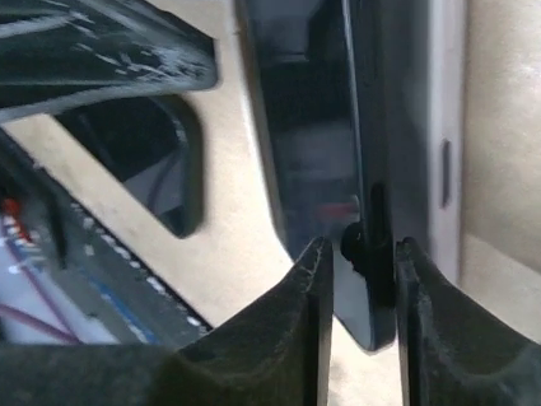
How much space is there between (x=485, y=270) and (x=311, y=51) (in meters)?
0.078

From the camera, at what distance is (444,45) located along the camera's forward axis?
124mm

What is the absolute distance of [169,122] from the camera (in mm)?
233

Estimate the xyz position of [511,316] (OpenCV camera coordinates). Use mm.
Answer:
(69, 33, 150)

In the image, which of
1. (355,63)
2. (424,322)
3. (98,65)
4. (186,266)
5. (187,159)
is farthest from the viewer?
(186,266)

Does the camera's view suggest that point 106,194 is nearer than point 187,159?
No

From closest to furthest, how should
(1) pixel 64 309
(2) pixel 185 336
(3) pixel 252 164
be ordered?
1. (3) pixel 252 164
2. (2) pixel 185 336
3. (1) pixel 64 309

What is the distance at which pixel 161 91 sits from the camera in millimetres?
151

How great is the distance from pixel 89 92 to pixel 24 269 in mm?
456

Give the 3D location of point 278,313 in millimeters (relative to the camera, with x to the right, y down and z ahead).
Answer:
(2, 19, 94)

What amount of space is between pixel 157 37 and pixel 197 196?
12.0cm

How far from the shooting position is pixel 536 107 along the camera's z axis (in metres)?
0.117

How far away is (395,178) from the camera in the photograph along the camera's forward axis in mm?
142

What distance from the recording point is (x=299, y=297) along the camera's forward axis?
101mm

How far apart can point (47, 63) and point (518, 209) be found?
0.123 meters

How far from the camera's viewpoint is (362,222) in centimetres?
14.1

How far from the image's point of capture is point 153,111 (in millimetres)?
239

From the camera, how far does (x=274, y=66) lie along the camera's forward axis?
0.478 ft

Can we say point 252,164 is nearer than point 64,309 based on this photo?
Yes

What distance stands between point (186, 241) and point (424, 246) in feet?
0.545

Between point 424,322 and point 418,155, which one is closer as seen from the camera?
point 424,322

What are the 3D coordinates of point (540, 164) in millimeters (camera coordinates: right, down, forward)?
(64, -9, 123)

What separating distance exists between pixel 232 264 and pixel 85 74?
0.135 metres
